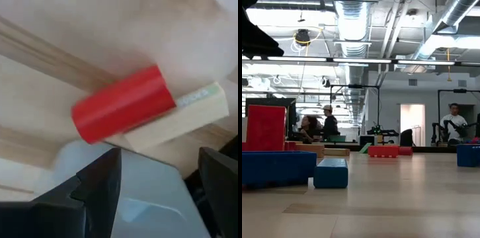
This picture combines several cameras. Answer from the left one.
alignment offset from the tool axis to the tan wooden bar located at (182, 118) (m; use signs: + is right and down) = (0.02, 0.00)
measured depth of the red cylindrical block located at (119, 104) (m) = 0.13
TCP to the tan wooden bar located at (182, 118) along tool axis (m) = 0.05
